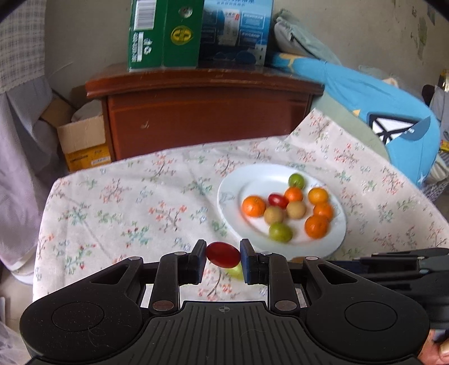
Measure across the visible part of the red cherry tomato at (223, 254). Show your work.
Actual size: about 1.8 cm
Edges: (220, 267), (226, 243)
Size in pixels = sqrt((226 - 220)^2 + (267 - 243)^2) = 25 px
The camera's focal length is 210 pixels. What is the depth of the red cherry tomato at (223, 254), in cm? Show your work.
Depth = focal length * actual size / size in pixels = 210 * 1.8 / 25 = 15.1 cm
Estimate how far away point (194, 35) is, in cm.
25.7
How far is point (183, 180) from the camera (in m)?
0.34
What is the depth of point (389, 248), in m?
0.26
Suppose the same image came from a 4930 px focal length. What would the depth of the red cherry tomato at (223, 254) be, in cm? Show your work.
Depth = focal length * actual size / size in pixels = 4930 * 1.8 / 25 = 355.0 cm
